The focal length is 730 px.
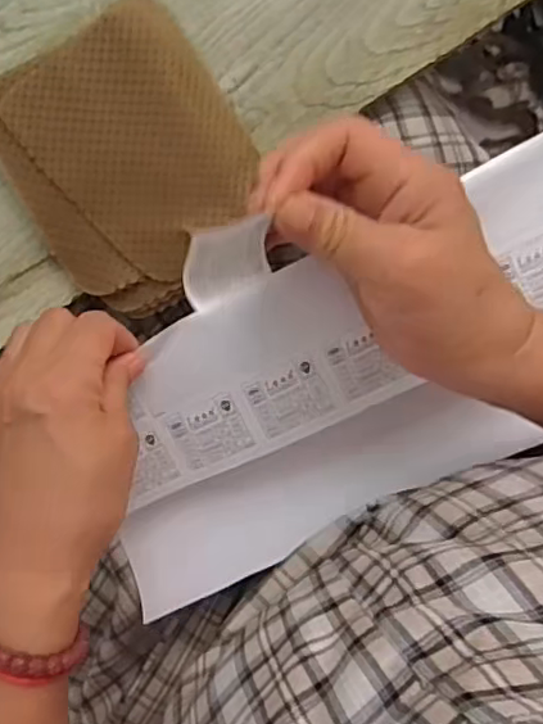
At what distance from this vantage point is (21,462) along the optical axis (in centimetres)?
29.5

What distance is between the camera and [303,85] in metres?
0.384

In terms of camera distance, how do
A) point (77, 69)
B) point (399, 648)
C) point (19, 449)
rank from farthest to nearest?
1. point (77, 69)
2. point (19, 449)
3. point (399, 648)

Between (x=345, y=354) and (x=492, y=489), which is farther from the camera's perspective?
(x=345, y=354)

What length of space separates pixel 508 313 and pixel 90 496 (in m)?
0.182

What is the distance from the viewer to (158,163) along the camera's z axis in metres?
0.365

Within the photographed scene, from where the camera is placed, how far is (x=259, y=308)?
369mm

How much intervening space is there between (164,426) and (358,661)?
17.7 centimetres

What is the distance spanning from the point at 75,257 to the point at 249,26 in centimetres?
14.6

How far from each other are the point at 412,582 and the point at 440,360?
93mm

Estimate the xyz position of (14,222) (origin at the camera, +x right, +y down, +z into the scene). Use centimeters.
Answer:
(-13.8, -7.4, 37.5)

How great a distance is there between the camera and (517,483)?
305 millimetres

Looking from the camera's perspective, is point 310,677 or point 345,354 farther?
point 345,354

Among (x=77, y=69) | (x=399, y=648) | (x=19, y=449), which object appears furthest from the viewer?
(x=77, y=69)

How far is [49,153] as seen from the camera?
35.7 centimetres

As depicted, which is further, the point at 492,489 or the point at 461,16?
the point at 461,16

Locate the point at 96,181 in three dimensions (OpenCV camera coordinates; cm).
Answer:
(-9.0, -9.1, 36.2)

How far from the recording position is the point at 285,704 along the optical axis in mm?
242

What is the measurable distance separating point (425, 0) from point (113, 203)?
18.3 cm

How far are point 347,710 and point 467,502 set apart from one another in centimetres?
10.7

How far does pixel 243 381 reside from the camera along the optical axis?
0.377m

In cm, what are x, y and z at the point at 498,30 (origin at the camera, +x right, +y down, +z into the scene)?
(25.2, -38.4, 92.1)

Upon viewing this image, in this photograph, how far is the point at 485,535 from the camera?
27.8cm
